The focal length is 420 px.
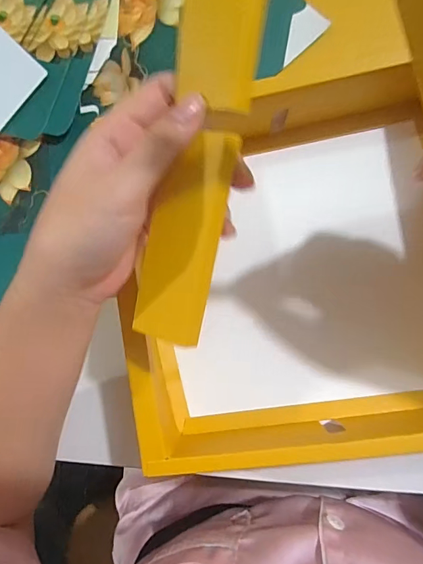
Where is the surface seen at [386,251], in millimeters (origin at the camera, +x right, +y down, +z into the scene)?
(126, -21, 325)

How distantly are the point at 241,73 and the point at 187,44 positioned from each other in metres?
0.03

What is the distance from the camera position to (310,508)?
310 millimetres

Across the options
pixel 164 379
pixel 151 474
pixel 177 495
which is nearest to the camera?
pixel 151 474

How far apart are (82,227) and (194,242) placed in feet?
0.18

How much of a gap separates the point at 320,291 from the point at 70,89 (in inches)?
10.21

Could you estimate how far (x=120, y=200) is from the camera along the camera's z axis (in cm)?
19.5

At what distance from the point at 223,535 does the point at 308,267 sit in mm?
197

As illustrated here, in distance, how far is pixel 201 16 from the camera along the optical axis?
0.661ft

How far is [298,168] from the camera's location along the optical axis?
1.087 ft

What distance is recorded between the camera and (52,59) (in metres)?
0.34

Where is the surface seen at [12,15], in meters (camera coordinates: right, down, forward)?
(-0.167, -0.218, 0.343)

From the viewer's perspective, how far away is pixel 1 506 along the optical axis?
267 mm

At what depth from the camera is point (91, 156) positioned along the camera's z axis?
20.6 cm

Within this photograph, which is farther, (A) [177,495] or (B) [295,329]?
(A) [177,495]

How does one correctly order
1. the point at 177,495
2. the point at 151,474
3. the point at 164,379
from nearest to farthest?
1. the point at 151,474
2. the point at 164,379
3. the point at 177,495

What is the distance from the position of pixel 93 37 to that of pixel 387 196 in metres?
0.27

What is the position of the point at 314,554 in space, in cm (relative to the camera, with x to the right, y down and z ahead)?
(6.2, 17.2, 25.9)

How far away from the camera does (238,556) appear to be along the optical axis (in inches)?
9.47

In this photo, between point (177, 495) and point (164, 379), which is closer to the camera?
point (164, 379)

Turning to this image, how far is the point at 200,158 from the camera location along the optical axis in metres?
0.21

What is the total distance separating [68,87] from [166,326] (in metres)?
0.24
